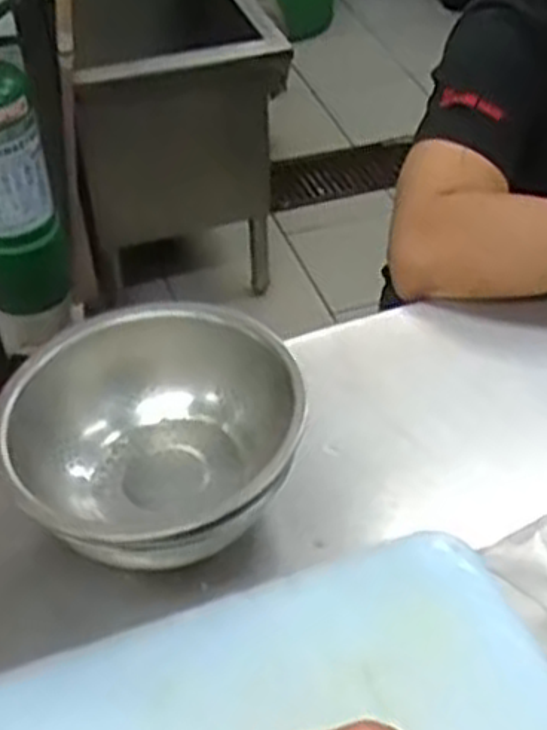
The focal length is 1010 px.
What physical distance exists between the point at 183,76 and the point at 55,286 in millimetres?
436

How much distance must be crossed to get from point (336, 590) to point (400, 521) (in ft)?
0.423

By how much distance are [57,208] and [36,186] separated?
4.84 inches

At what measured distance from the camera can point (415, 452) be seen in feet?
2.576

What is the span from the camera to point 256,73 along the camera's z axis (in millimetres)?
1816

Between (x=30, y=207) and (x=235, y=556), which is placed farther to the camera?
(x=30, y=207)

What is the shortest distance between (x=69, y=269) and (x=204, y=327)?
1.161 metres

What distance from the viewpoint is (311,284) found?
2.225 m

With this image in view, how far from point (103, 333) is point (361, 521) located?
233 mm

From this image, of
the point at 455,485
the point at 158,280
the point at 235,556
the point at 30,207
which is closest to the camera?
the point at 235,556

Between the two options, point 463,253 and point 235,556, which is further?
point 463,253

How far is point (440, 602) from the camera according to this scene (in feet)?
2.059

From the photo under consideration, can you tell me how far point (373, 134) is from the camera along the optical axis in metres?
2.627

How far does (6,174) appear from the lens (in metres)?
1.539

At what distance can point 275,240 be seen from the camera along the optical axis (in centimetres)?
224.5

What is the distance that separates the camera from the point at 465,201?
905 millimetres

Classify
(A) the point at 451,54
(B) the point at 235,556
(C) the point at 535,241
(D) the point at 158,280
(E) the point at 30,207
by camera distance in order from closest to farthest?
(B) the point at 235,556 < (C) the point at 535,241 < (A) the point at 451,54 < (E) the point at 30,207 < (D) the point at 158,280

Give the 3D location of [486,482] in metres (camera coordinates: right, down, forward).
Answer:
(0.168, 0.093, 0.783)

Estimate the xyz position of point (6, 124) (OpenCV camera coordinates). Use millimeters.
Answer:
(-381, -345, 1493)

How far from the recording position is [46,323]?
1.853 meters

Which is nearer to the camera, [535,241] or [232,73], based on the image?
[535,241]

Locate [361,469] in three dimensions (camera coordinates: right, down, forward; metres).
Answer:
(0.068, 0.080, 0.770)

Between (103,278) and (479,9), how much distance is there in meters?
1.087
